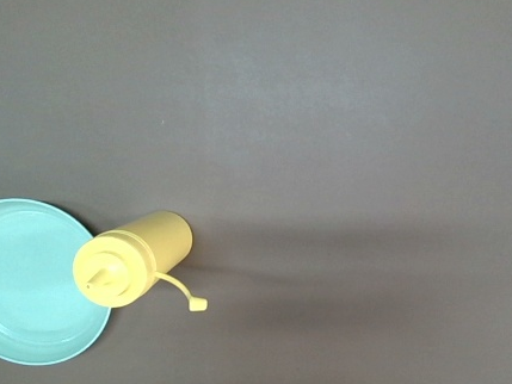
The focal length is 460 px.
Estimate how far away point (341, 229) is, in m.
0.536
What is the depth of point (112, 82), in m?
0.502
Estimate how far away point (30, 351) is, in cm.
55.3
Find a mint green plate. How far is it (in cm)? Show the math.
Pixel: (11, 296)
Edge pixels: (0, 200), (42, 364)
Apparent size = √((42 - 0)² + (364 - 200)²) = 169 px
Real size ≈ 19.8 cm
Depth = focal length · real size / apparent size = 460 · 19.8 / 169 = 53.9 cm
